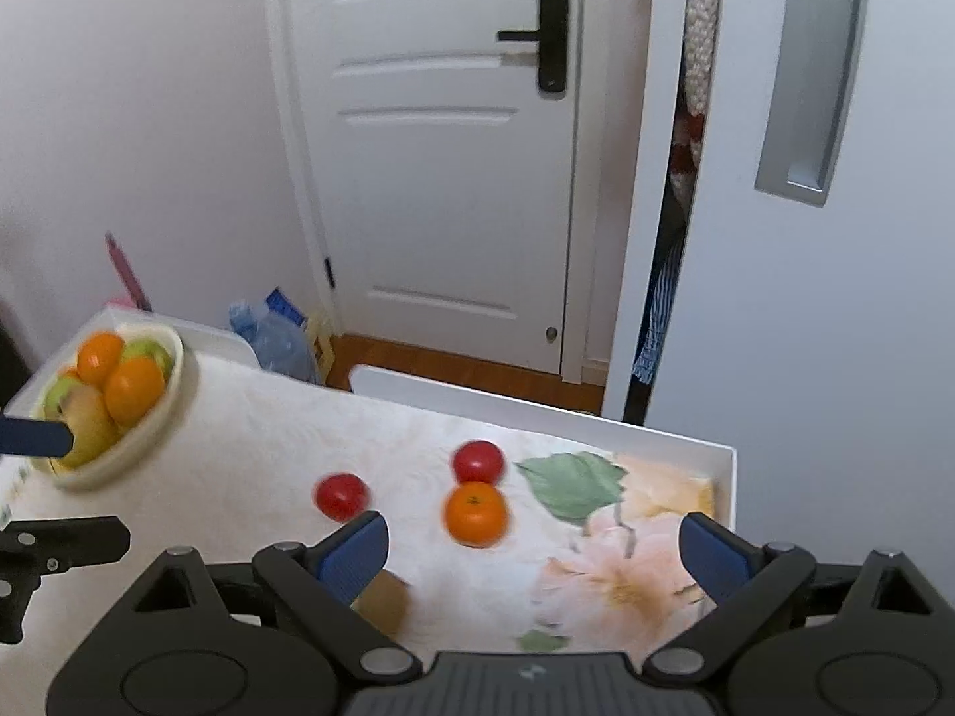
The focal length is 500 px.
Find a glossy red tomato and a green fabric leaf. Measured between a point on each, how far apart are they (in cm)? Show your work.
Glossy red tomato: at (477, 461), depth ≈ 30.1 cm
Green fabric leaf: at (573, 485), depth ≈ 30.8 cm
Difference in the image plane ≈ 6.2 cm
Depth difference = 30.8 − 30.1 = 0.7 cm
Straight-line distance = √(difference in the image plane² + depth difference²) = √(6.2² + 0.7²) = 6.2 cm
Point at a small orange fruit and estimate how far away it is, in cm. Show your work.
Location: (477, 512)
Edge pixels: (476, 482), (476, 547)
Apparent size = 547 − 482 = 65 px
Real size ≈ 3.8 cm
Depth = focal length × real size / apparent size = 500 × 3.8 / 65 = 29.2 cm
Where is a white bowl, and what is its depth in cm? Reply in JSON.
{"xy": [134, 443], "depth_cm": 29.3}
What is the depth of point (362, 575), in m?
0.110
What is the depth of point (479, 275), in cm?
132.2
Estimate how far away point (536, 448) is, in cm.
32.3
